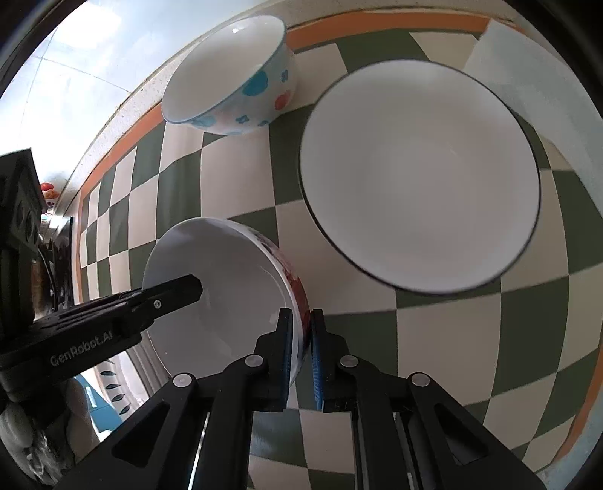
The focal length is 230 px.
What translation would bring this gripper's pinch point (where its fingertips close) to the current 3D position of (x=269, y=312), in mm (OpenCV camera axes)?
(-23, 3, 28)

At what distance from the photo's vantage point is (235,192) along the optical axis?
0.188 meters

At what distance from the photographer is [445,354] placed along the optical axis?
0.126 meters

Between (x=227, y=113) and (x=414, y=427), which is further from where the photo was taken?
(x=227, y=113)

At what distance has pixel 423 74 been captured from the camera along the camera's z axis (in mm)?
81

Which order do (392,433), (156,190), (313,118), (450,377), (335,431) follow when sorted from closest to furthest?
(392,433) → (313,118) → (450,377) → (335,431) → (156,190)

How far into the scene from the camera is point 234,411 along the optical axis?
0.050 metres

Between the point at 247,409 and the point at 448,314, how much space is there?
0.135m

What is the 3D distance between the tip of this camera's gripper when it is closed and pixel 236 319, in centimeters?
5.8

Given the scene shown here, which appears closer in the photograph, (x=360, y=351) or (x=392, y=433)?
(x=392, y=433)

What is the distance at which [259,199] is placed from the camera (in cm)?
17.9

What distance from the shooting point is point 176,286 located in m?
0.141

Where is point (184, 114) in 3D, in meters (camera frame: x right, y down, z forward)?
(-0.087, -0.105, 0.137)

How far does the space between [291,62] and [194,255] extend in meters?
0.157

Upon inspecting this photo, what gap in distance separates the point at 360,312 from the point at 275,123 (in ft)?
0.543

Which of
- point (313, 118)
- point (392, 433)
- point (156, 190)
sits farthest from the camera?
point (156, 190)

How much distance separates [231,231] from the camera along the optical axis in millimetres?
133

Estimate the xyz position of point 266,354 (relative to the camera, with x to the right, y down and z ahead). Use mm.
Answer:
(-13, 38, 82)

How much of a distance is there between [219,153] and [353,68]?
146mm

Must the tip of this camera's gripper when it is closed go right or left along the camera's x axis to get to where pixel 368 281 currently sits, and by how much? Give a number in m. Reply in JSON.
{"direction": "right", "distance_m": 0.043}

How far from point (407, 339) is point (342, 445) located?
0.114 m

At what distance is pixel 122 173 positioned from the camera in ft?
0.914

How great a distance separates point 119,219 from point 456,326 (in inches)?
16.46

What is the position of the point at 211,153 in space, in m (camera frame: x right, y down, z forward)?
(-0.087, -0.099, 0.200)

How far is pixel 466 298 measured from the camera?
0.406ft

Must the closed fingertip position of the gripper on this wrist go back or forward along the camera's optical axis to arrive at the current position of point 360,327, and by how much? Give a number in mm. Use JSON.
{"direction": "forward", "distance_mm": 20}
